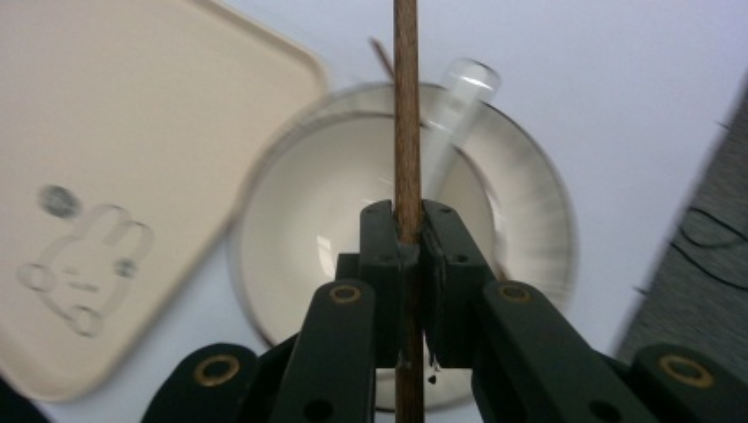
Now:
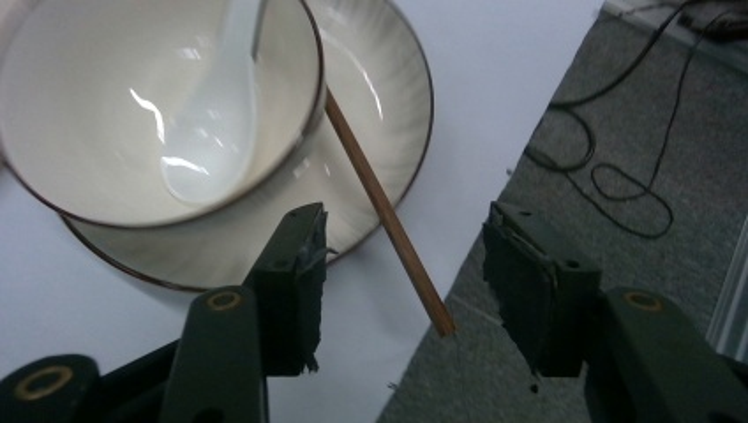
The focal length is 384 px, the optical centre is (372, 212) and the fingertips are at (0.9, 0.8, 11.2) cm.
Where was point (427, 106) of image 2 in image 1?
[567, 237]
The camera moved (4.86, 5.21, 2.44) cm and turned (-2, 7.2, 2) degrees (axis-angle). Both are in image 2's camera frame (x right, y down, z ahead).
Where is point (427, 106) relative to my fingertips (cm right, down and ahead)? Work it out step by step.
Same point in image 1: (567, 237)
Lens distortion: small
Without the rotation = (567, 237) rotated by (2, -7.2, -2) degrees = (510, 217)
Shift in y = 217 - 106 = 111 px
Pixels from centre = 217 - 212 = 5 px
Depth = (focal length * move down - pixels from centre * move ahead) / shift = (384 * 5.21 - 5 * 2.44) / 111 = (2000.64 - 12.2) / 111 = 1988.44 / 111 = 17.9 cm
Right of the camera = (x - centre x) * depth / focal length = (427 - 372) * 17.9 / 384 = 2.6 cm
Down from the camera = (y - centre y) * depth / focal length = (106 - 212) * 17.9 / 384 = -4.9 cm
Offset = (right, down, depth) - fingertips = (2.6, -4.9, 17.9) - (0.9, 0.8, 11.2) = (1.7, -5.7, 6.7) cm
Between the fingers? no
